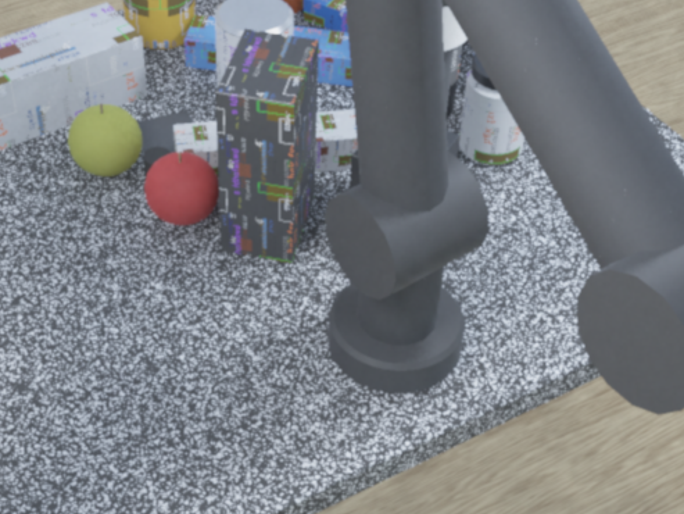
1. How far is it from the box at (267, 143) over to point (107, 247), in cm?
Roughly 19.3 cm.
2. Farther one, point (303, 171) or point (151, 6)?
Point (151, 6) is the more distant one.
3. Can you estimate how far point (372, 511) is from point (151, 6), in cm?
Straight line: 79.6 cm.
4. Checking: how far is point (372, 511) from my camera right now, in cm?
Maybe 177.3 cm.
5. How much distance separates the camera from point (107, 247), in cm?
Its depth is about 113.9 cm.
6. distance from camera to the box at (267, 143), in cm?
104.6 cm or so.
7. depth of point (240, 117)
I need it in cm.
Point (240, 117) sits about 103.3 cm away.
